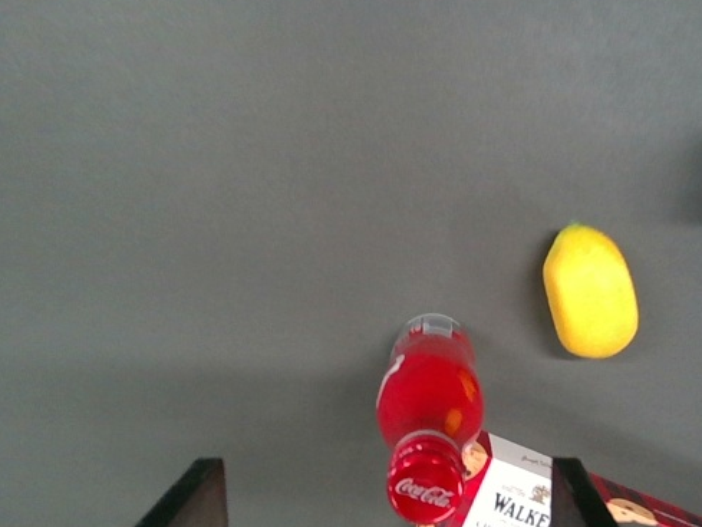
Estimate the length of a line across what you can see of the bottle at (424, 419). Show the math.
Real size ≈ 5.0 cm
Edges: (378, 419), (483, 419)
Size in the image = 483 - 378 = 105 px
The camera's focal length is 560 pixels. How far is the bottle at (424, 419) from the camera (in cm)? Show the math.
Depth = focal length · real size / size in the image = 560 · 5.0 / 105 = 26.7 cm
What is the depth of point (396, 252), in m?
0.368
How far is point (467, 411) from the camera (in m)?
0.256
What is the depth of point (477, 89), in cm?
35.2
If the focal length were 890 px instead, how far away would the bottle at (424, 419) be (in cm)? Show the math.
Depth = focal length · real size / size in the image = 890 · 5.0 / 105 = 42.4 cm
